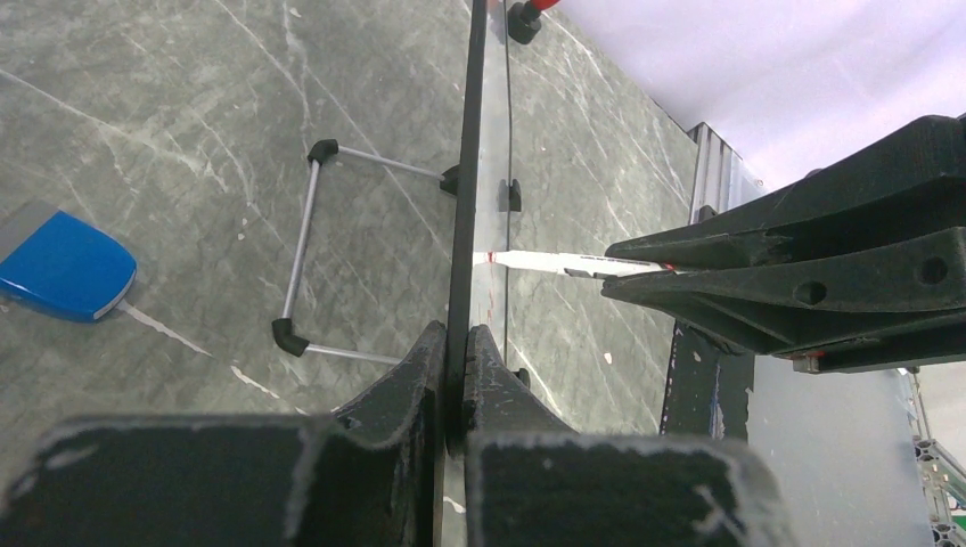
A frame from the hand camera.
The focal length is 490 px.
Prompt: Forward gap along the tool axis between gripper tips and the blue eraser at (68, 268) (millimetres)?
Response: 63 mm

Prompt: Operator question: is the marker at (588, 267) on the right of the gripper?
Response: yes

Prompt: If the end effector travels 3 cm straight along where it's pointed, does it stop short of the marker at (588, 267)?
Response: yes

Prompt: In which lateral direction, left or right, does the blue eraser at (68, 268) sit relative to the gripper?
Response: left

